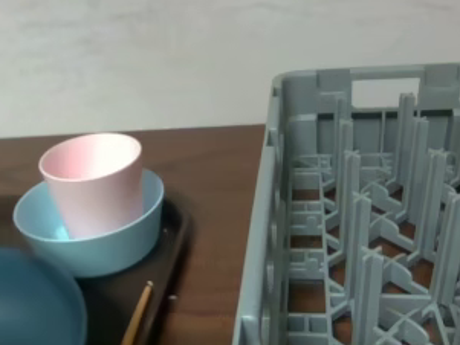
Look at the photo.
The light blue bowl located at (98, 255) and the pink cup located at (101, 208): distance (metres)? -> 0.04 meters
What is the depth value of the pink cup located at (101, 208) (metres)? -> 0.35 meters
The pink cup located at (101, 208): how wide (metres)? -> 0.07 meters
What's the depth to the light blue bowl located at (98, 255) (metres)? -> 0.36 meters
